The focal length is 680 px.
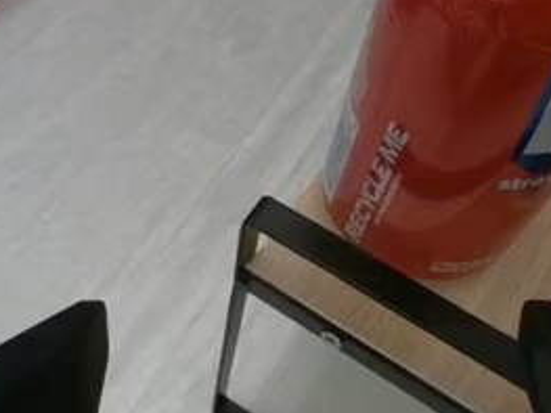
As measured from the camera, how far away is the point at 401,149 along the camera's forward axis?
0.164 metres

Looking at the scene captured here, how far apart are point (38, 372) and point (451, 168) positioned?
0.109 metres

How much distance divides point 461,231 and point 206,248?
0.224 m

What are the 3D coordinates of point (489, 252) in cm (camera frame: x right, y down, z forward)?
(6.0, 1.3, 19.4)

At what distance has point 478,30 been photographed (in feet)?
0.427

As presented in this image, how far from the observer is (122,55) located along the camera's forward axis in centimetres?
45.1

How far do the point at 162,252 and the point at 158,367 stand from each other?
67 millimetres

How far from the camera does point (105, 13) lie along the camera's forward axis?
47.0cm

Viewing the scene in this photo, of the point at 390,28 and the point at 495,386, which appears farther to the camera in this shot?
the point at 495,386

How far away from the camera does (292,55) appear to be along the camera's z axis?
0.469 m

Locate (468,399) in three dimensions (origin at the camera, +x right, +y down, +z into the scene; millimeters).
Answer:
(50, 51, 180)

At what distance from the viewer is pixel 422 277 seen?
0.203 m

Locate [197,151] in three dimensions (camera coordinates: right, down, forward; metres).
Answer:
(-0.048, -0.034, 0.418)

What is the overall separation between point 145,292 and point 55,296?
4.8 cm

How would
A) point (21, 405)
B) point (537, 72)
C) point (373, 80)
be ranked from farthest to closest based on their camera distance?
1. point (373, 80)
2. point (537, 72)
3. point (21, 405)

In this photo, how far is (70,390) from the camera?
90 millimetres

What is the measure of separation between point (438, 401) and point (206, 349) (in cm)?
18.3

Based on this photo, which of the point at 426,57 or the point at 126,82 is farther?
the point at 126,82

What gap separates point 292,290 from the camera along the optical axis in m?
0.211

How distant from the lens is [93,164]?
1.327ft

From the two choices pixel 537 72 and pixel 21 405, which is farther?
pixel 537 72

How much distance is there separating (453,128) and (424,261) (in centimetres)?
5.3

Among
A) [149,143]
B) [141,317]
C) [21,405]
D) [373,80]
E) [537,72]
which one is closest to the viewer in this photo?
[21,405]
